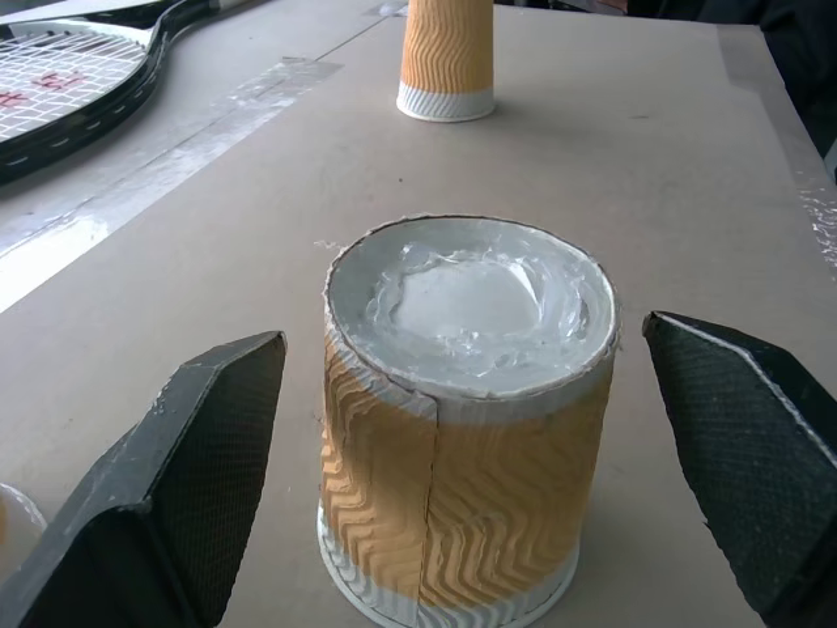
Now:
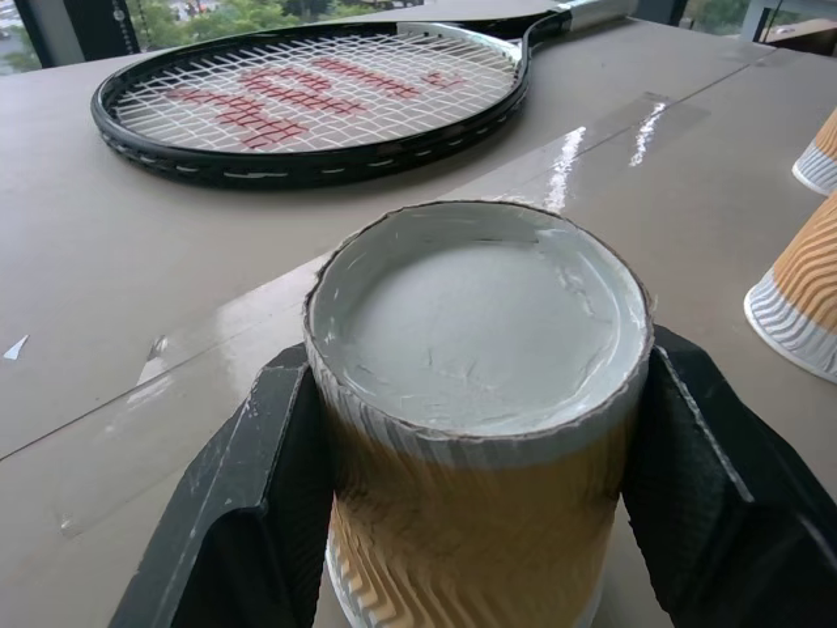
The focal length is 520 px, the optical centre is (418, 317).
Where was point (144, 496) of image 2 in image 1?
out of view
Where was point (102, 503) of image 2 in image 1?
out of view
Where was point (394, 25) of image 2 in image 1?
[7, 28]
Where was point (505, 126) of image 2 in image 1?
[133, 115]
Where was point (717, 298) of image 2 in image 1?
[308, 229]
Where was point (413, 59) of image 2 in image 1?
[28, 63]
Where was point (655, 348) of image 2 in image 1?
on the gripper
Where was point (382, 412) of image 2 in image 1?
moved
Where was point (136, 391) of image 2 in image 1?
out of view
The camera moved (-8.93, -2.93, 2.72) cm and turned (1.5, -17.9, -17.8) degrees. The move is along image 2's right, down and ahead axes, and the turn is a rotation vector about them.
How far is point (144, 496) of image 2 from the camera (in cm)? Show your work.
Match in image 1: out of view, so can't triangulate
Estimated depth: about 13.9 cm
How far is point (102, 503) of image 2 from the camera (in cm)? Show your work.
Match in image 1: out of view, so can't triangulate
Estimated depth: about 13.7 cm
